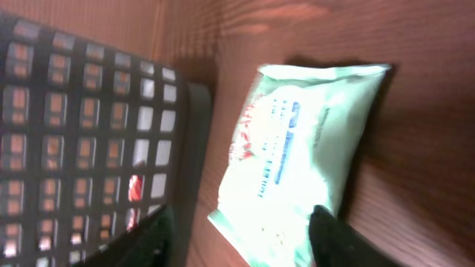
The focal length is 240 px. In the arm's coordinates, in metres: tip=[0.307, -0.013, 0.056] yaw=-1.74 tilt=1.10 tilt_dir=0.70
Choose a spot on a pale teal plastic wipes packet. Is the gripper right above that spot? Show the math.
Pale teal plastic wipes packet: pixel (299, 130)
Spot straight below the gripper: (339, 206)
Error right in the picture: about -0.005 m
Error up in the picture: about 0.041 m
Picture right, in the arm's axes = (cos(yaw), sin(yaw)) = (cos(-1.74), sin(-1.74)) = (-0.168, -0.986)
Picture up, in the arm's axes = (-sin(yaw), cos(yaw)) = (0.986, -0.168)
Move = error right * picture right + error up * picture up = -0.005 * (-0.168, -0.986) + 0.041 * (0.986, -0.168) = (0.041, -0.002) m
New position = tip + move = (0.307, -0.013) + (0.041, -0.002) = (0.348, -0.015) m
Distance to move = sqrt(0.041^2 + (-0.002)^2) = 0.041 m
Lined up (within 0.02 m)? 0.041 >= 0.02, so no
